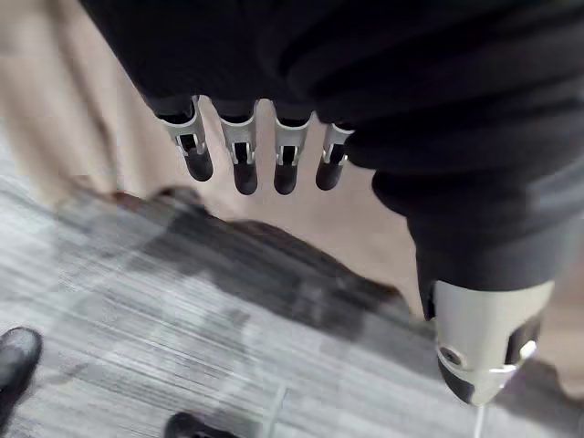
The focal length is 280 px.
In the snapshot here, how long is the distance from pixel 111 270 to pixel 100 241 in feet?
0.190

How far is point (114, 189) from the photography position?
17.27 inches

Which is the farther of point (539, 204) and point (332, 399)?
point (332, 399)

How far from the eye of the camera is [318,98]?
5.8cm

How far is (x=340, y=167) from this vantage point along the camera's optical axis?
6.32 inches

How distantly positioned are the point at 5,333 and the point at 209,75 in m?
0.602

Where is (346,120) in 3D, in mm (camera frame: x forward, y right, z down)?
(59, 10, -23)

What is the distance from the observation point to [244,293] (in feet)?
1.768

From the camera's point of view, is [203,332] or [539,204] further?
[203,332]

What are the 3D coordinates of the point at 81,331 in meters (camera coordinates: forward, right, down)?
(0.459, -0.361, 0.172)

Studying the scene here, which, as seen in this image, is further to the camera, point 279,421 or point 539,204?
point 279,421

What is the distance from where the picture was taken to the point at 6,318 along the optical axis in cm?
43.8

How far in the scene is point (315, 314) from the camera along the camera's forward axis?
1.859 feet

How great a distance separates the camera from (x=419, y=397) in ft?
1.934

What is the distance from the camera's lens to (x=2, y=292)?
0.445 metres

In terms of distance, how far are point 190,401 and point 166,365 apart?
2.84 inches

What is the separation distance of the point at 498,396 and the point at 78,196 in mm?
998
